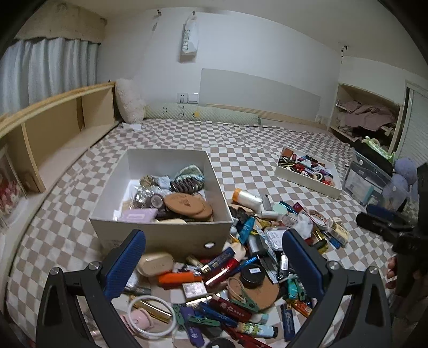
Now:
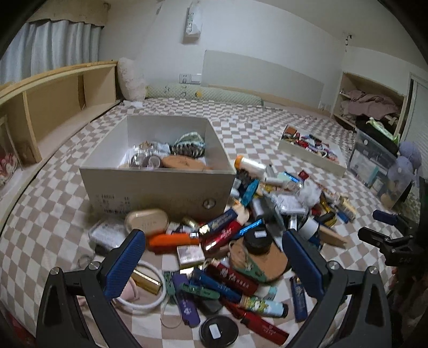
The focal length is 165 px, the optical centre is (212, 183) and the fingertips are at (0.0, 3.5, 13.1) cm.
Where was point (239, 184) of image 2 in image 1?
[237, 221]
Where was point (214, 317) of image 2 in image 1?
[216, 339]
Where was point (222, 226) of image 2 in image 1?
[221, 265]
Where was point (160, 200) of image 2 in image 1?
[165, 243]
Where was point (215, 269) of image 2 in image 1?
[216, 302]
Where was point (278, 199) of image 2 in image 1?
[272, 235]
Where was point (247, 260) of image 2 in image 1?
[242, 295]
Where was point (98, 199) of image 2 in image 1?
[109, 242]
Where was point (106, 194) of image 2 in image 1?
[116, 239]
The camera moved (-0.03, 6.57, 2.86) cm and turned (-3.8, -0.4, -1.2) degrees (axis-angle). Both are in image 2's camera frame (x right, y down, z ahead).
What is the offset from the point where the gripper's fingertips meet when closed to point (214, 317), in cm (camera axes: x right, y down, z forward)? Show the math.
In image 1: (216, 339)
Lens distortion: too large to triangulate
Depth ≈ 15.9 cm
Right of the camera ≈ 0.3 cm
Down from the camera ≈ 17.2 cm
From the fingertips = (right, down, depth) - fingertips = (0.3, 17.2, 15.9) - (0.0, 3.5, 13.1) = (0.3, 13.7, 2.8) cm
Between the fingers? no
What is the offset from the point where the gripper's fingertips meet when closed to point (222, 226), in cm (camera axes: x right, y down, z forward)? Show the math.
In image 1: (221, 265)
Lens distortion: too large to triangulate
Depth ≈ 27.2 cm
Right of the camera ≈ 1.7 cm
Down from the camera ≈ 7.4 cm
From the fingertips = (right, down, depth) - fingertips = (1.7, 7.4, 27.2) - (0.0, 3.5, 13.1) = (1.7, 3.9, 14.1) cm
Between the fingers? no
